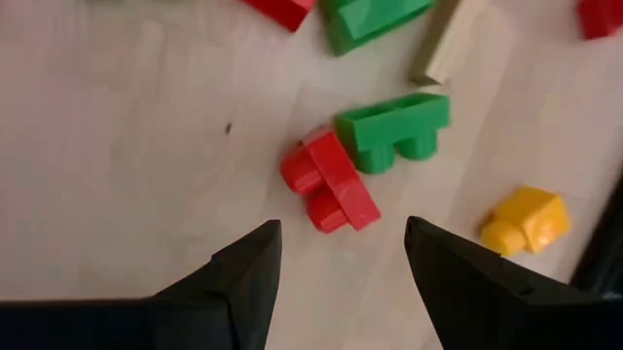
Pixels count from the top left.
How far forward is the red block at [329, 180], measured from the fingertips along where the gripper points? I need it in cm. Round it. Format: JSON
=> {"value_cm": 8}
